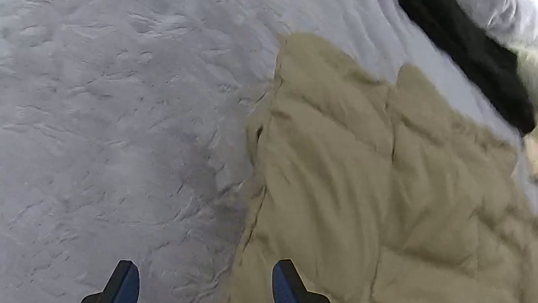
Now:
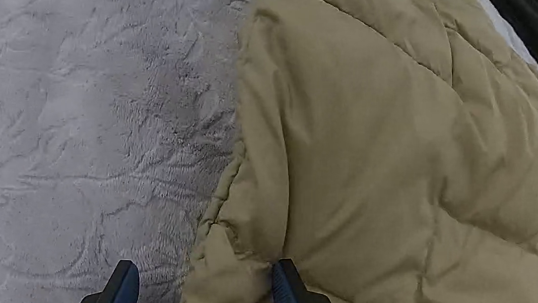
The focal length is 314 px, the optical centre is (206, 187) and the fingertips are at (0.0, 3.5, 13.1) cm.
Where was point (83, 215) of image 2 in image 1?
[137, 247]
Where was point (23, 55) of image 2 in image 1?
[88, 127]
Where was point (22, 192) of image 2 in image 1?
[93, 230]
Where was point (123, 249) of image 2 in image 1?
[163, 271]
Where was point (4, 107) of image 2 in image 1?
[75, 166]
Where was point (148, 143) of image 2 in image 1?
[183, 203]
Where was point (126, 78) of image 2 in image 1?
[168, 156]
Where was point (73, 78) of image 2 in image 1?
[128, 151]
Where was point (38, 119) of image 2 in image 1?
[102, 178]
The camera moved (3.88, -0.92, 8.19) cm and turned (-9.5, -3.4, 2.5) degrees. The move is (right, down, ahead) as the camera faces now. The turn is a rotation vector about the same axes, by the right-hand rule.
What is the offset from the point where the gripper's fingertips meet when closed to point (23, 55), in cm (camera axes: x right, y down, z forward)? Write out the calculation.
In image 1: (88, 127)
Lens distortion: too large to triangulate
Depth by eye: about 14.9 cm
Right of the camera: about -10.7 cm
Down from the camera: about -7.8 cm
From the fingertips = (right, down, depth) - fingertips = (-10.7, -7.8, 14.9) - (0.0, 3.5, 13.1) = (-10.7, -11.3, 1.8) cm
If I closed now, would that point be between the fingertips? no
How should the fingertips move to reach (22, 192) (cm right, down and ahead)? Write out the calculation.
In image 1: (93, 230)
Lens distortion: too large to triangulate
Depth by eye: about 13.7 cm
Right of the camera: about -9.1 cm
Down from the camera: about 0.3 cm
From the fingertips = (right, down, depth) - fingertips = (-9.1, 0.3, 13.7) - (0.0, 3.5, 13.1) = (-9.1, -3.2, 0.6) cm
If I closed now, would that point be between the fingertips? no
